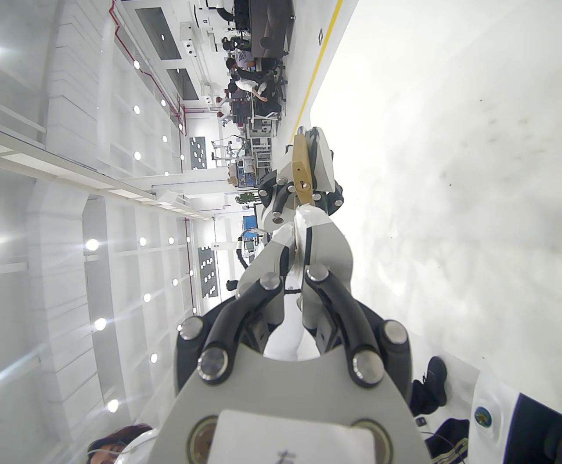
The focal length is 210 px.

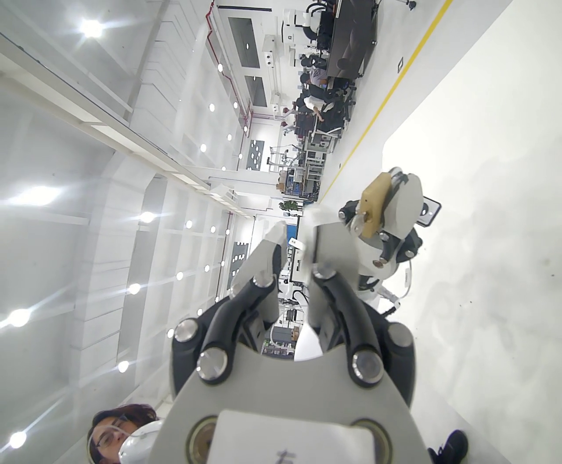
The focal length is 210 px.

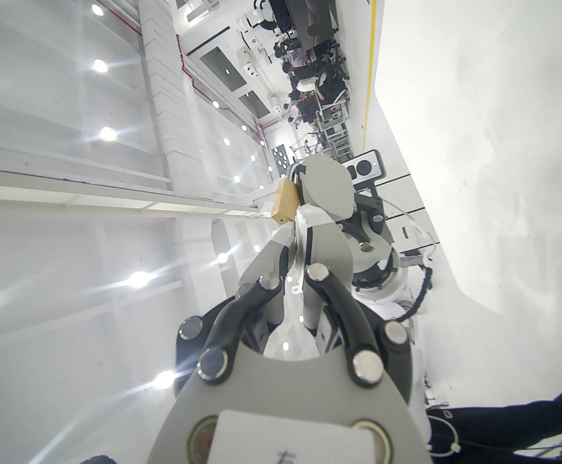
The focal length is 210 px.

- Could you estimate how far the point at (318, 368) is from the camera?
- 68 millimeters
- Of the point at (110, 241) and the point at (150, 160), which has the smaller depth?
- the point at (110, 241)
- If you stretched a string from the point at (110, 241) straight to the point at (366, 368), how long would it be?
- 3778 millimeters
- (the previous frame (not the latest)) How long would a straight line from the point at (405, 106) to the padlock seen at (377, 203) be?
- 2436 millimeters
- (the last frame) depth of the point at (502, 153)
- 234 millimeters
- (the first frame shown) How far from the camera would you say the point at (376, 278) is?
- 432 millimeters
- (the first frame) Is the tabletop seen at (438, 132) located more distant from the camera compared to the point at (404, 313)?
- no
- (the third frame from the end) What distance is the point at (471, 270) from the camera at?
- 227 millimeters
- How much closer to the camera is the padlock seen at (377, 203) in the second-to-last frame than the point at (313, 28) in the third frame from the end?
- 2275 millimeters
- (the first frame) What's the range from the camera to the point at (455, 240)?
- 242 millimeters
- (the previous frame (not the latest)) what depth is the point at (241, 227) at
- 6821 millimeters
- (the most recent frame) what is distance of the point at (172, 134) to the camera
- 4089 millimeters
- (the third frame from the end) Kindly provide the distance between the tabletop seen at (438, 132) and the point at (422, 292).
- 222 millimeters
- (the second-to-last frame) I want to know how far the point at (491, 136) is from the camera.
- 288 millimeters
